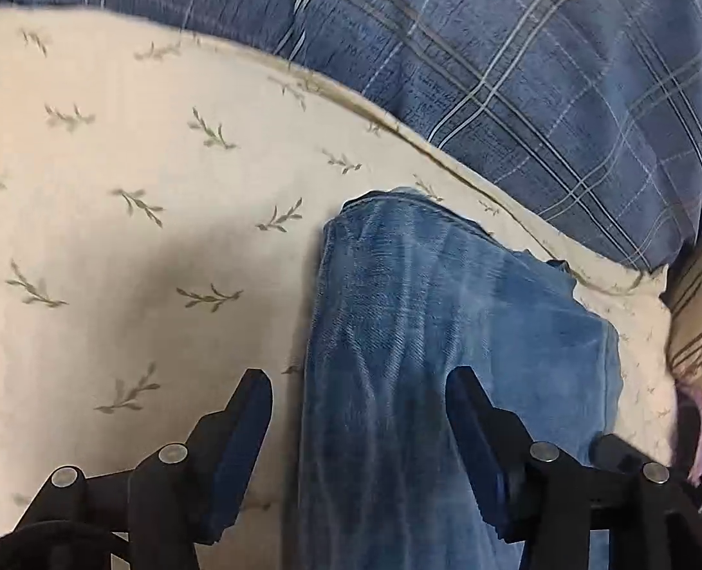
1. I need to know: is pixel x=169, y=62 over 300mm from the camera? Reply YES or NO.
NO
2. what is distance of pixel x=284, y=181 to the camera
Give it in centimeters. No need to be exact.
19cm
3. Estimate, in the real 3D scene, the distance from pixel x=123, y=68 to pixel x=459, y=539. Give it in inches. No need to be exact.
9in
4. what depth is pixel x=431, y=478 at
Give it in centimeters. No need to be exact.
12cm
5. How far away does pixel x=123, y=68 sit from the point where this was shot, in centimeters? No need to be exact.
15cm
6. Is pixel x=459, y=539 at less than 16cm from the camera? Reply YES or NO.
YES
